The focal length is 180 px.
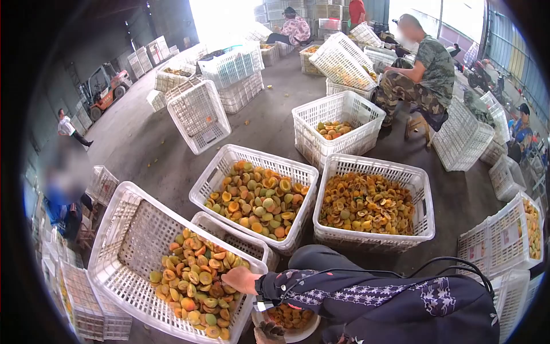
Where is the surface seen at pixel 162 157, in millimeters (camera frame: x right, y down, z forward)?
(-1201, -189, 1310)

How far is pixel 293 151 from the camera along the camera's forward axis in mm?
1187

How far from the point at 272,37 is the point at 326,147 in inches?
98.98

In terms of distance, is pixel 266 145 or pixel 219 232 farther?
pixel 266 145

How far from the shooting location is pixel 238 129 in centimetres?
137.0

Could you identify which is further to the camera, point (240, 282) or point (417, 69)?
point (417, 69)

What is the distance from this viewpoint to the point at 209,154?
125.4cm

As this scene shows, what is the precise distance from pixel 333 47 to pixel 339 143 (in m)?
0.791

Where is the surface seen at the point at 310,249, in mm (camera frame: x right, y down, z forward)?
(53, 204, 468)

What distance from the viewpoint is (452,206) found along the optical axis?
2.656 feet

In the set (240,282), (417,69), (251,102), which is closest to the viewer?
(240,282)

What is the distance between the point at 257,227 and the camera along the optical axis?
0.715 metres

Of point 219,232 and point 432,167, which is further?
point 432,167

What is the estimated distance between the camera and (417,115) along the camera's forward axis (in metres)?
1.272

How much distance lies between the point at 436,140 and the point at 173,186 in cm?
210.9

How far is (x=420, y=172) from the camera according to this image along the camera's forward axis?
26.84 inches

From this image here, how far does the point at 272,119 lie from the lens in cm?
138.8

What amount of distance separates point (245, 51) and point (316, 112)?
2.805 ft

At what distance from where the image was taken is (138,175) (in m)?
1.203

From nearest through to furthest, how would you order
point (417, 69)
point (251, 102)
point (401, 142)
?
point (417, 69) → point (401, 142) → point (251, 102)

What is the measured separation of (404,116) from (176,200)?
1.992 m

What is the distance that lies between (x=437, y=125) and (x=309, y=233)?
3.791ft

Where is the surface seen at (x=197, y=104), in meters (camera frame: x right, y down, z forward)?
(-0.786, -0.613, 1.224)
